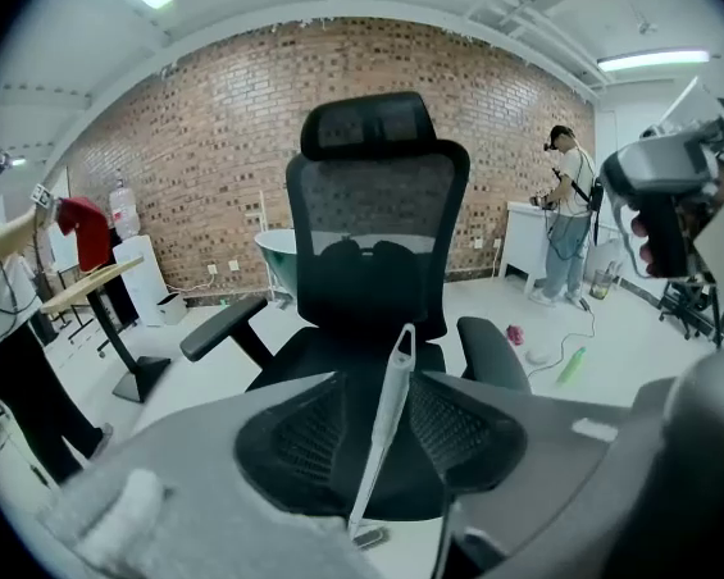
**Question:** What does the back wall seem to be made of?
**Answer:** Brick

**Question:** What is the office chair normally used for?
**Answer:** It is used for sitting on, usually while working at a desk.

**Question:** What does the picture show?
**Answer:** A wide-angle view of a bright room with a black mesh office chair in the middle, people working on either side, and a patterned wall behind.

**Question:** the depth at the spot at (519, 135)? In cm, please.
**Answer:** 114.4

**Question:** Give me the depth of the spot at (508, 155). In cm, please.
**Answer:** 124.7

